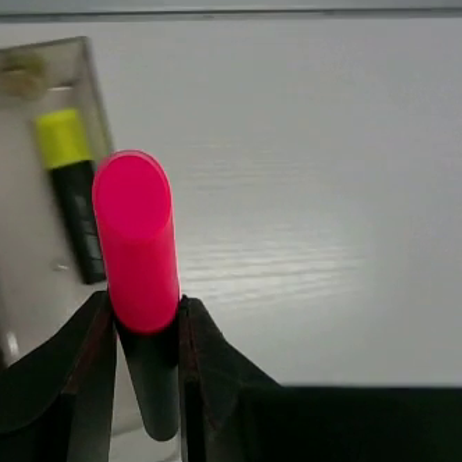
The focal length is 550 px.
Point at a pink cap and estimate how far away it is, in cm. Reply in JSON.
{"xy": [131, 188], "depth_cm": 9.9}
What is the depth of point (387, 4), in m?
0.393
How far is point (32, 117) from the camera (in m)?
0.334
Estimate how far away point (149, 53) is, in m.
0.353
